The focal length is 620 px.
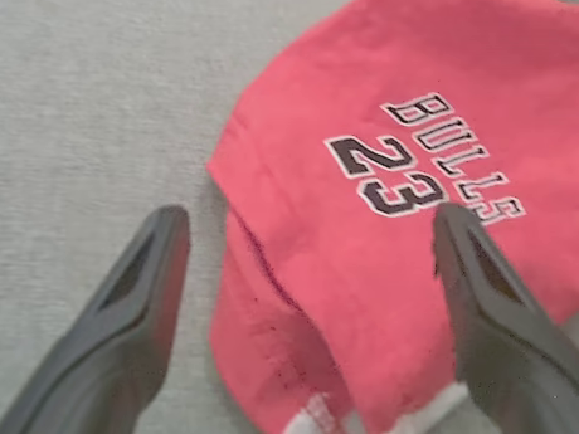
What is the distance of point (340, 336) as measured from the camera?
154 mm

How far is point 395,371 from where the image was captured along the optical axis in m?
0.150

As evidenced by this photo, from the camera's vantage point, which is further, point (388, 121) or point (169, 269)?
point (388, 121)

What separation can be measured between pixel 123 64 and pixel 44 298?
119 millimetres

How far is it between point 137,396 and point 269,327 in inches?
3.20

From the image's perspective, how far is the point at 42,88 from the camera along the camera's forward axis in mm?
228

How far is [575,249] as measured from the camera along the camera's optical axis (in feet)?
0.648

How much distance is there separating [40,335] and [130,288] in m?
0.086

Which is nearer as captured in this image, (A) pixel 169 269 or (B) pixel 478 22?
(A) pixel 169 269

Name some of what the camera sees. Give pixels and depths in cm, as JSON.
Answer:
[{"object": "shorts", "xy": [510, 110], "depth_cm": 23.4}]

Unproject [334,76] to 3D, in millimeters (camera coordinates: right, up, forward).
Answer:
(17, 53, 226)

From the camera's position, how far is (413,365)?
0.152 m

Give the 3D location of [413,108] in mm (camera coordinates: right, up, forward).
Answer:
(47, 41, 226)

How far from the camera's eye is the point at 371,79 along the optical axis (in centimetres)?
22.9

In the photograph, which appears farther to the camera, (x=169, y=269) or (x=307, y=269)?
(x=307, y=269)

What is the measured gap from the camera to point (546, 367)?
0.074 metres

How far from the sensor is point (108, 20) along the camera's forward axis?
27.7 cm

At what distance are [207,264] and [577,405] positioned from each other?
0.434 feet
